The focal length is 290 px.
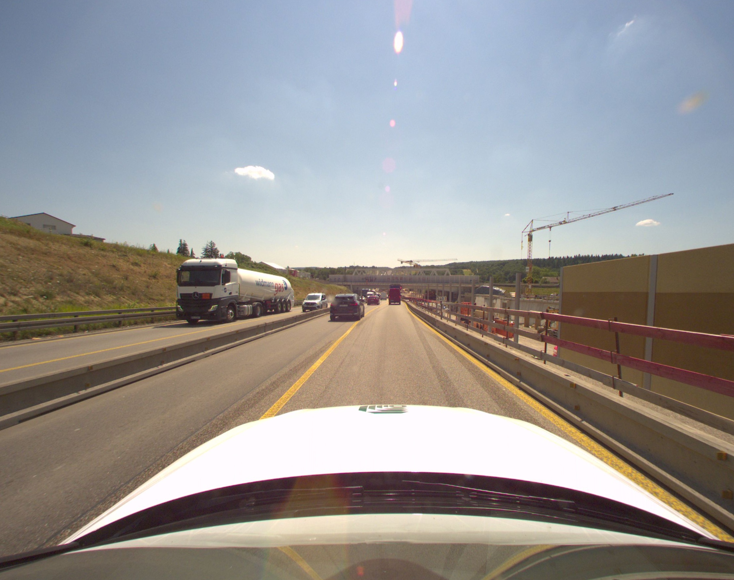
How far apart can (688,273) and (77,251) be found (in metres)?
34.4

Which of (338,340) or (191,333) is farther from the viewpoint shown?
(191,333)

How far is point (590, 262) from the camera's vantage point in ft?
40.4

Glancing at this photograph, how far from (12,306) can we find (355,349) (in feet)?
57.1

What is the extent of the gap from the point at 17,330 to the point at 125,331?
3340mm

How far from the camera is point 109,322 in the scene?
13.9 m

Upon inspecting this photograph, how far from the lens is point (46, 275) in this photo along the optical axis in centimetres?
1802

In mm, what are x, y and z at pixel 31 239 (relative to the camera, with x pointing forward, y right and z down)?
(20644, -22416, -3319)

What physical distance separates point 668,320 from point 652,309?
67cm

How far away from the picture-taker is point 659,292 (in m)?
9.07

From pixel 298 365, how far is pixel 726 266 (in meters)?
11.1

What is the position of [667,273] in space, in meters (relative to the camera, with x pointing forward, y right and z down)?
(8.89, 9.50, -0.51)

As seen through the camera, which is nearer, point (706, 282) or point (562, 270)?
point (706, 282)

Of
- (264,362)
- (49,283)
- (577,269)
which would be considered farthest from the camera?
(49,283)

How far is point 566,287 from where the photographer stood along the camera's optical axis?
1398 cm

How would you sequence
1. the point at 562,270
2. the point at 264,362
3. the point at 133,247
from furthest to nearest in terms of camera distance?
the point at 133,247, the point at 562,270, the point at 264,362

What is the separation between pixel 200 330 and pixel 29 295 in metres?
9.80

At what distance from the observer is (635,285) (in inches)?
394

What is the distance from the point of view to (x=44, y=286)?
17.0m

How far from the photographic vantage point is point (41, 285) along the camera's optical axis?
1711 cm

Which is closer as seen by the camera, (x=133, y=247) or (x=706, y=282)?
(x=706, y=282)

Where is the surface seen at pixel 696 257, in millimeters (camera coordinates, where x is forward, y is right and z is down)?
(8015, 9466, -915)

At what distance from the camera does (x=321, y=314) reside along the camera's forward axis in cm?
2155
